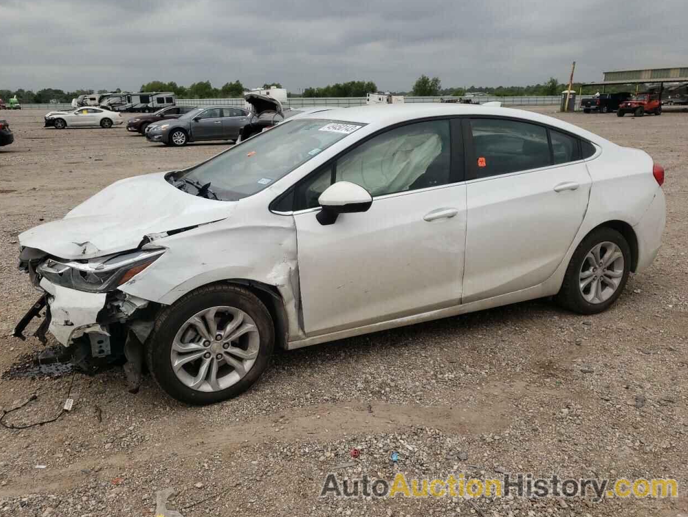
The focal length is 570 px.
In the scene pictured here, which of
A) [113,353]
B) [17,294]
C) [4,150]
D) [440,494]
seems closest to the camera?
[440,494]

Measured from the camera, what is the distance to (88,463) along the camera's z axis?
2.92 meters

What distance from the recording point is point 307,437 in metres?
3.11

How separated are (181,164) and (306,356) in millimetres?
12072

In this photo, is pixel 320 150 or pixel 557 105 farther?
pixel 557 105

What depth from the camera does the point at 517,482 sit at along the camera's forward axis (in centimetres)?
277

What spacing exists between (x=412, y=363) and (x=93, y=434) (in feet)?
6.65

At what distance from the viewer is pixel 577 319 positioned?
4643 mm

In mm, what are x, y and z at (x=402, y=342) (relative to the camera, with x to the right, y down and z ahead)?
(439, 623, 4262)

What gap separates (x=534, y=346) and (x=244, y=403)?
7.10 feet

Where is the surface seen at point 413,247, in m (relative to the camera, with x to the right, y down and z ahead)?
(0.45, -0.07, 3.72)

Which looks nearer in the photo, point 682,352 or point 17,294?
point 682,352

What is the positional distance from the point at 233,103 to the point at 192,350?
61324 millimetres

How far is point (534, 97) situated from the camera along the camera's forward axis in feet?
223

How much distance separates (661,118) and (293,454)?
3910cm

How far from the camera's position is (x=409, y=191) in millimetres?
3770

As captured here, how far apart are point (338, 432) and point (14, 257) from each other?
493cm

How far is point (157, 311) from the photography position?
10.3 ft

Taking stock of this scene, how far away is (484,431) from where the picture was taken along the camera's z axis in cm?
316

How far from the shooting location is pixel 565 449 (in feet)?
9.85

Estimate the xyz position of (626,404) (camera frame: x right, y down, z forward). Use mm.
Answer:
(1689, 874, 3415)

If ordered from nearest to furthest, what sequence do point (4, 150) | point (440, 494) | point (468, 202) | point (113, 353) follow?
point (440, 494) < point (113, 353) < point (468, 202) < point (4, 150)

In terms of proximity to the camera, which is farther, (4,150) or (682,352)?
(4,150)
